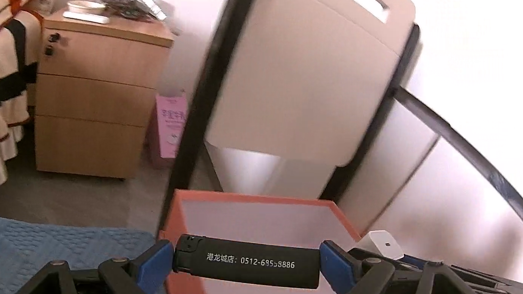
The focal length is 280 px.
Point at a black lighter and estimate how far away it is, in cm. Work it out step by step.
Pixel: (247, 262)
Edge pixels: (245, 283), (249, 242)
Apparent size = √((249 - 245)² + (283 - 242)²) = 41 px
Actual size ≈ 2.2 cm
Depth = focal length × actual size / apparent size = 280 × 2.2 / 41 = 15.0 cm
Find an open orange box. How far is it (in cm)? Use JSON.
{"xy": [186, 293], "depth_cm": 30.8}
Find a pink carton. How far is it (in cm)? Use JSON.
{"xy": [170, 122], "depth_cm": 116.6}
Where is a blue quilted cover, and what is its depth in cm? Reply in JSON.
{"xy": [20, 259], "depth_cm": 28.7}
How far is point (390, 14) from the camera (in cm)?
35.9
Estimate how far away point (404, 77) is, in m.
0.47
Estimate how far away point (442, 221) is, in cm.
38.6
